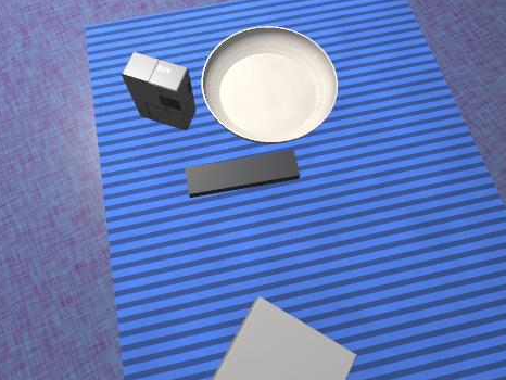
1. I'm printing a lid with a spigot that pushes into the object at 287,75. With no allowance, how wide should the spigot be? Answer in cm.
About 11.6 centimeters.
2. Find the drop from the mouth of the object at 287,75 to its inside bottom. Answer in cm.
About 1.9 centimeters.
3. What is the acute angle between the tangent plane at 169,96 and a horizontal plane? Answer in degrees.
About 90 degrees.
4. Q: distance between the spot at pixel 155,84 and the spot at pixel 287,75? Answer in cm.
About 13.2 centimeters.
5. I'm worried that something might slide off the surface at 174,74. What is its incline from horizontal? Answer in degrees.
About 0 degrees.
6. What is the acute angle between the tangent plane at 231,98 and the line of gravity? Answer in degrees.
About 90 degrees.
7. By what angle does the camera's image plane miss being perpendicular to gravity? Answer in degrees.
About 19 degrees.
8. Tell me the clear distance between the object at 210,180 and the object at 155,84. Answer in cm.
About 3.9 centimeters.
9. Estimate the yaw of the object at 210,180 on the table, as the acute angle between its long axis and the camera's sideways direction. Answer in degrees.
About 11 degrees.
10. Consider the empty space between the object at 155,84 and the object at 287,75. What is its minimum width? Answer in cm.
About 0.8 centimeters.
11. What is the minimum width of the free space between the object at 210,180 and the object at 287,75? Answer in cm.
About 0.7 centimeters.
